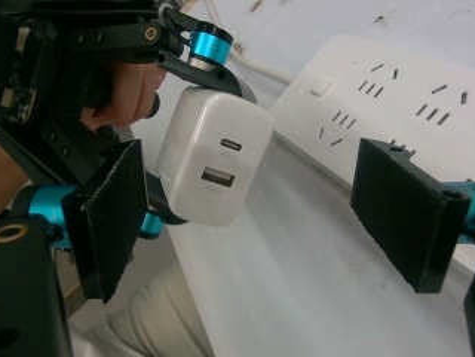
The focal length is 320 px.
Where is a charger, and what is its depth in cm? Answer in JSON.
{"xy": [214, 162], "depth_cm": 11.5}
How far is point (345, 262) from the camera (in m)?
0.197
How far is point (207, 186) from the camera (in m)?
0.118
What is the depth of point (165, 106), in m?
0.416
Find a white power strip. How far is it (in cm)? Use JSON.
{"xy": [413, 95], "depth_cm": 18.3}
